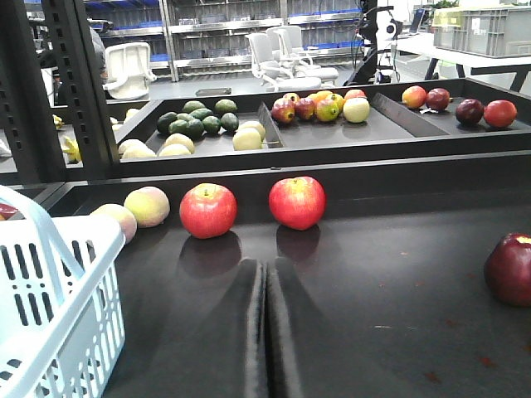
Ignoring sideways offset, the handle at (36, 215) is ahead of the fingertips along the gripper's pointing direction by 174 millimetres.
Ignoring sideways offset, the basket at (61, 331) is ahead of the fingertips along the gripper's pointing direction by 147 millimetres.
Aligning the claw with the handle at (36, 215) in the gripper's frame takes 164 millimetres to the left and 56 millimetres down.
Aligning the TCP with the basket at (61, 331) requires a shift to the left.
